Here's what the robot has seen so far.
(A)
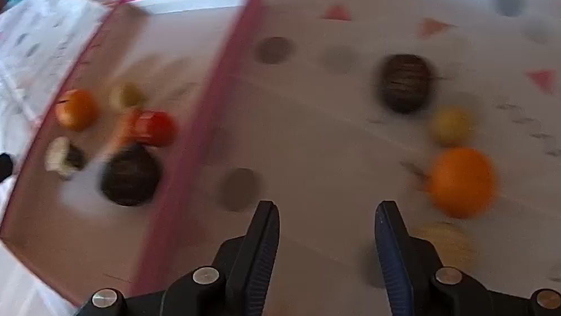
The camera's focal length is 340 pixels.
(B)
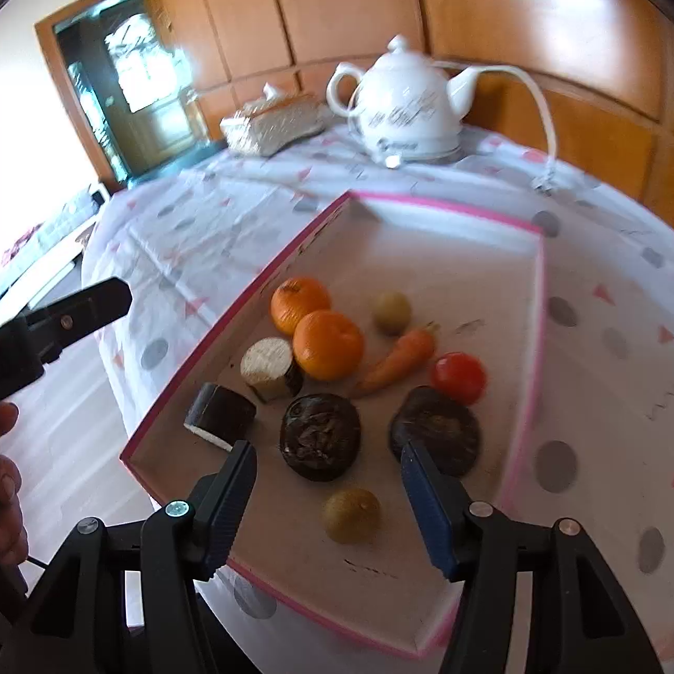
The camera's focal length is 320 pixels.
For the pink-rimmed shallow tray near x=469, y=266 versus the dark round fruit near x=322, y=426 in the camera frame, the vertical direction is up.
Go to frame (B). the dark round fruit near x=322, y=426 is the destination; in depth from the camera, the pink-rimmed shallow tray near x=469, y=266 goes closer
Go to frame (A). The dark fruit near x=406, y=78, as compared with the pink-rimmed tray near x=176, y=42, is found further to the right in the image.
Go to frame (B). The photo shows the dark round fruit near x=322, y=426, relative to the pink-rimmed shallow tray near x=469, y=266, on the left.
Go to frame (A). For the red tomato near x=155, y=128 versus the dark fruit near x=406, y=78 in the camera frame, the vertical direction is down.
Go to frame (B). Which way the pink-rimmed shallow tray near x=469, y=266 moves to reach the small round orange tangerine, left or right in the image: left.
